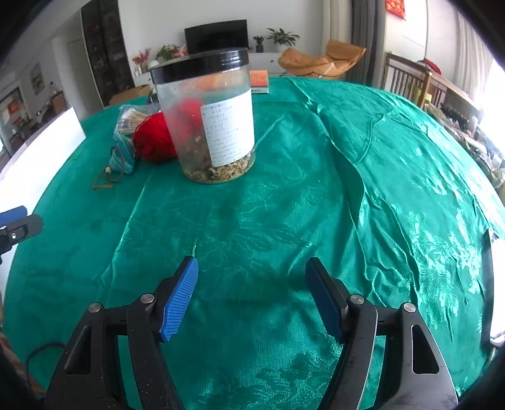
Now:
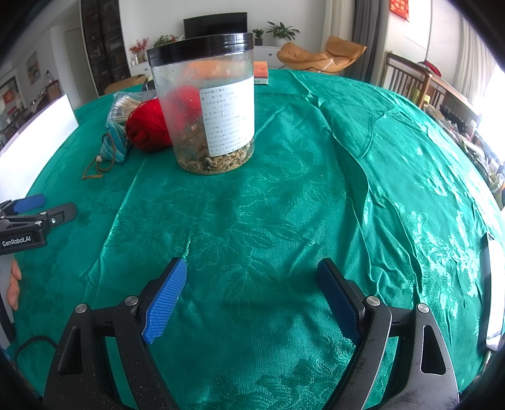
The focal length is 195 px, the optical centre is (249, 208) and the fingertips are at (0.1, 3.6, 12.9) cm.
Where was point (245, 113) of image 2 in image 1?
[243, 125]
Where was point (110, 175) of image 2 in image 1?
[119, 185]
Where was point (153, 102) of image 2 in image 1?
[158, 116]
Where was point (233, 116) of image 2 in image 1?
[233, 129]
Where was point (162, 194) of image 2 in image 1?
[169, 203]
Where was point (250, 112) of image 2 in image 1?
[249, 123]
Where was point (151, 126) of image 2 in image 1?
[157, 139]
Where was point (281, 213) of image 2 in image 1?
[280, 218]
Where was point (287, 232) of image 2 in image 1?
[285, 235]
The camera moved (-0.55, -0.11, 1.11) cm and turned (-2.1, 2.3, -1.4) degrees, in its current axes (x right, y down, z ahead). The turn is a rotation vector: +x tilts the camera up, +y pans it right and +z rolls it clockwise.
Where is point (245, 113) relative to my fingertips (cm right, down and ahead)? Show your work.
Same point in image 1: (243, 125)
Lens distortion: small
Corrected for the turn = (243, 125) rotated by (2.1, -2.3, 1.4) degrees = (237, 116)
Disparity in x = 237 - 245 = -8 px, too small to triangulate
Depth by eye ≈ 14.2 cm
Right of the camera ≈ -0.3 cm
Down from the camera ≈ -7.6 cm
From the fingertips = (right, down, depth) - fingertips = (-0.3, -7.6, 14.2) - (0.1, 3.6, 12.9) = (-0.4, -11.2, 1.3) cm
Would closing now pinch that exact spot? no
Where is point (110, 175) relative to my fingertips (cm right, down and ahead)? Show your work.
Same point in image 1: (119, 185)
Lens distortion: too large to triangulate
Depth by eye ≈ 18.2 cm
Right of the camera ≈ -16.2 cm
Down from the camera ≈ -3.9 cm
From the fingertips = (right, down, depth) - fingertips = (-16.2, -3.9, 18.2) - (0.1, 3.6, 12.9) = (-16.3, -7.5, 5.3) cm
Would closing now pinch that exact spot? no
